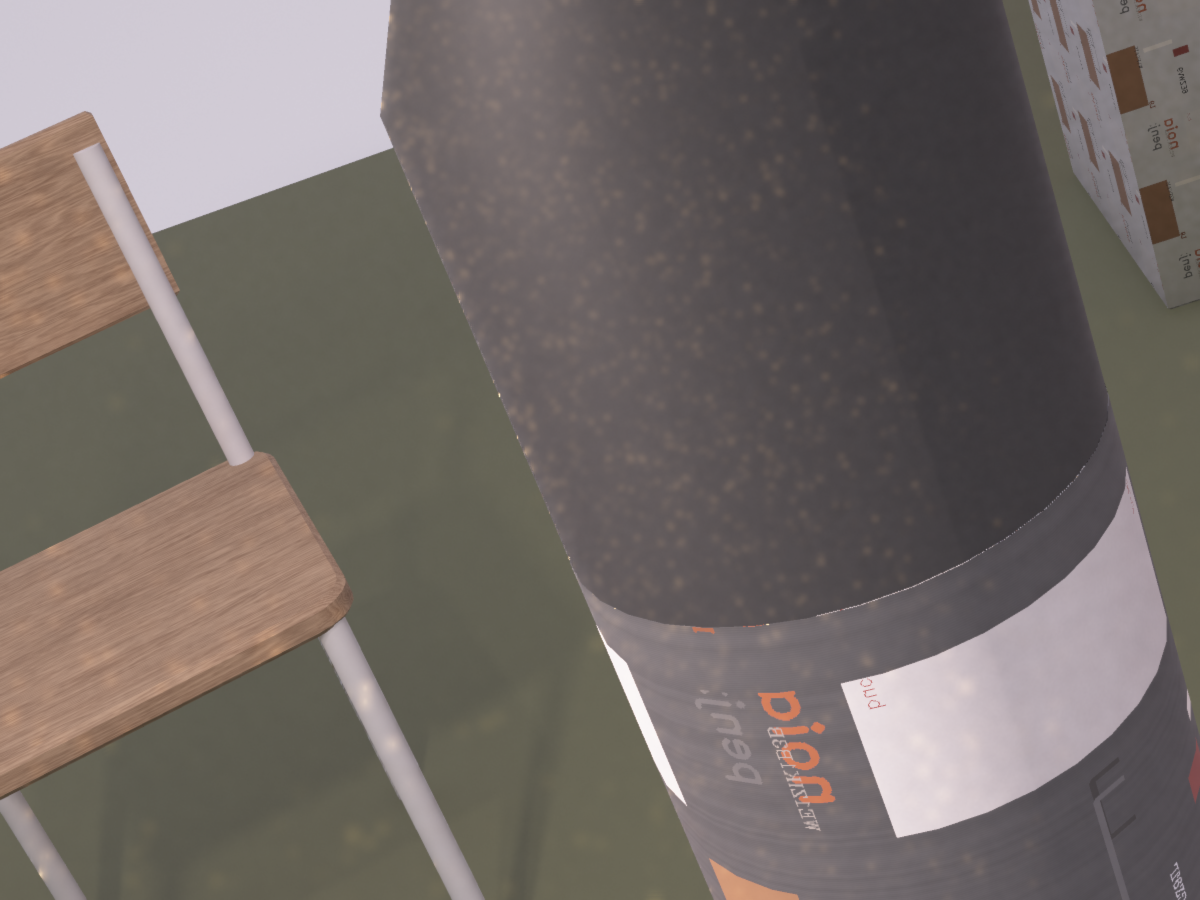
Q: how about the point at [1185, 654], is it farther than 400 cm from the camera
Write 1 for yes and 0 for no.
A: 0
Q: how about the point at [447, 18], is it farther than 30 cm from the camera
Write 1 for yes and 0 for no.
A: 0
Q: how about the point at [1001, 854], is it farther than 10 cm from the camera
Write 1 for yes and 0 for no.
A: 1
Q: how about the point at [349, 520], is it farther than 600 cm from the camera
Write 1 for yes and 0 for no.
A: 0
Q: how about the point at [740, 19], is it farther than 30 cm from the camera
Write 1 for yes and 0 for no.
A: 0
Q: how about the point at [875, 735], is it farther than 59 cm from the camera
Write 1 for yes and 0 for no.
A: 0
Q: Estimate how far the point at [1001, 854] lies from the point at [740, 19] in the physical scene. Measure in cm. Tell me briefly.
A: A string stretched from the point at [740, 19] to the point at [1001, 854] would measure 13.1 cm.
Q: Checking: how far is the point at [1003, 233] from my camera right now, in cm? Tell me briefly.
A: The camera sees the point at [1003, 233] at a depth of 25.4 cm.
